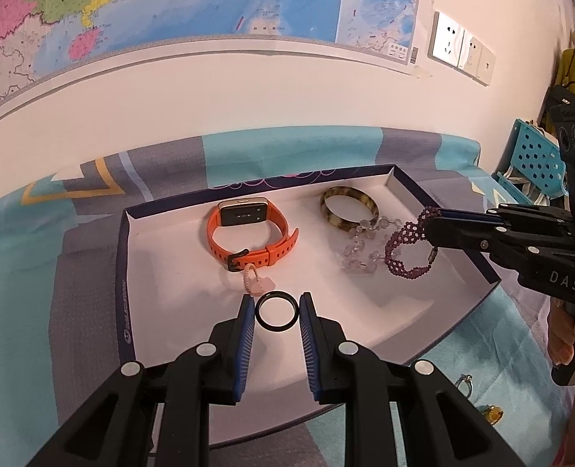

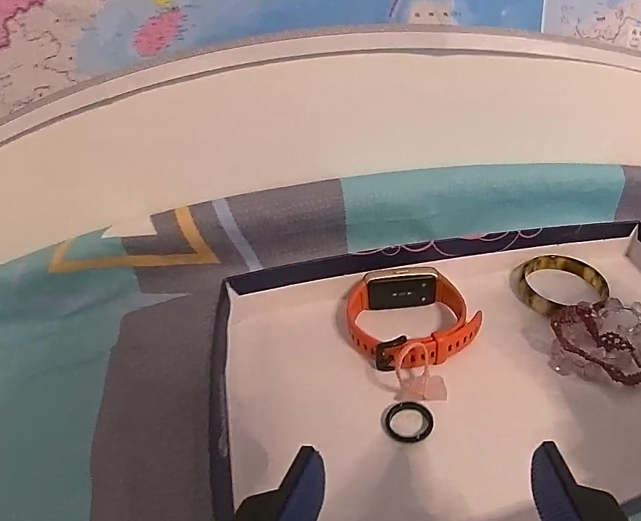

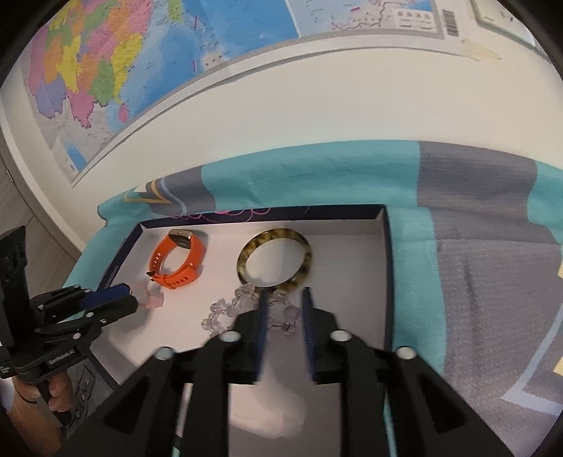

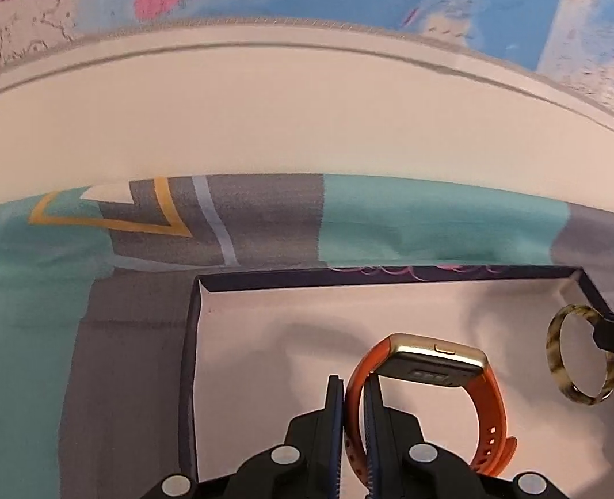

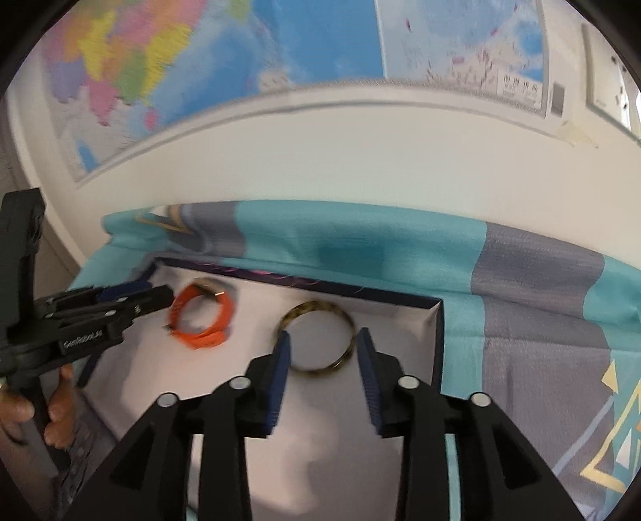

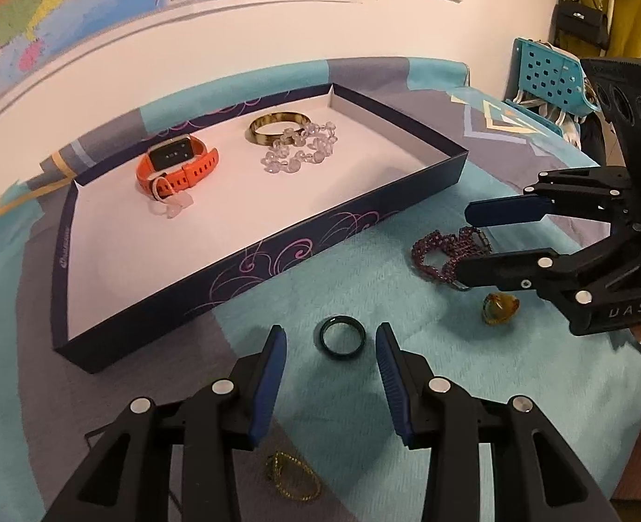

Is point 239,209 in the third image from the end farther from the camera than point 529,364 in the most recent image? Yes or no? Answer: yes
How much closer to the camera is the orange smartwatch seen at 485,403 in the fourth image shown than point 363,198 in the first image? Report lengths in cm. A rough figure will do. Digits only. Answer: 15
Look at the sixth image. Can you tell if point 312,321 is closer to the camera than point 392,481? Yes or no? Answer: no
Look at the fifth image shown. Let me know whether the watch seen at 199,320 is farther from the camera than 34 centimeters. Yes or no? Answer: no
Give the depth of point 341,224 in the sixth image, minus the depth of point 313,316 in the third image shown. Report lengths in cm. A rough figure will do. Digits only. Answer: 7
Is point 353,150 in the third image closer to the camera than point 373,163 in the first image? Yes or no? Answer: yes
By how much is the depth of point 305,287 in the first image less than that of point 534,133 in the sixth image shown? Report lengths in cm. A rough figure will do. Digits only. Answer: 12
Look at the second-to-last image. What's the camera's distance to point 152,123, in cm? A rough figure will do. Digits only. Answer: 21
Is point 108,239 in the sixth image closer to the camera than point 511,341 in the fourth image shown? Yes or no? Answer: yes
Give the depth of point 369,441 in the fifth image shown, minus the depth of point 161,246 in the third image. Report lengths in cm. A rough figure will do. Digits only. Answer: -9
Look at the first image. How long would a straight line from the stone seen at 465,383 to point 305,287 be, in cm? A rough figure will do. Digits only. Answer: 16
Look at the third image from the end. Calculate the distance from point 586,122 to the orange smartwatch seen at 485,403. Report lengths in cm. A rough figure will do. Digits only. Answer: 30
